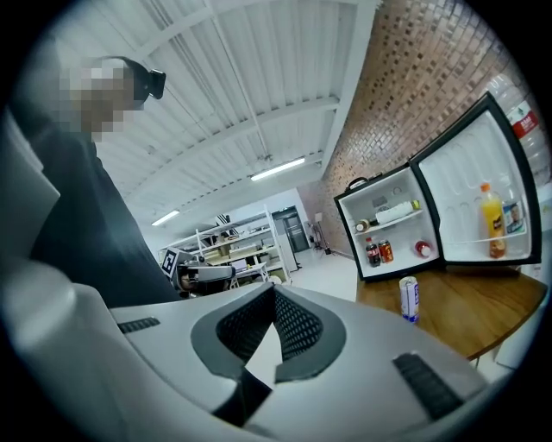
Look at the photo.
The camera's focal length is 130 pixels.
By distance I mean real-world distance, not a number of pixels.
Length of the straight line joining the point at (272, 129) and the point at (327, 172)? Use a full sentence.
Going straight from the point at (272, 129) to the point at (327, 172) covers 5.9 feet.
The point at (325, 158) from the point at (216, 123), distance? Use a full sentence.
The straight-line distance between the point at (325, 158) and the point at (216, 123) is 8.0 feet.
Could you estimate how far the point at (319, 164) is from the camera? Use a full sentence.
The camera's distance to the point at (319, 164) comes out to 11.3 feet.
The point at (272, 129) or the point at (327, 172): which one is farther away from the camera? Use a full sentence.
Checking the point at (272, 129) against the point at (327, 172), the farther from the camera turns out to be the point at (327, 172).
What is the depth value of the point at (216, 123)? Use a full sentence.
The distance between the lens and the point at (216, 123) is 5.2 feet.
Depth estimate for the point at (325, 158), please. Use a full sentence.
The scene depth at the point at (325, 158) is 9.4 feet.
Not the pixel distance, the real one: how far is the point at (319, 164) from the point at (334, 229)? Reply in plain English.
Straight-line distance, the point at (319, 164) to the point at (334, 229): 6.9 feet.
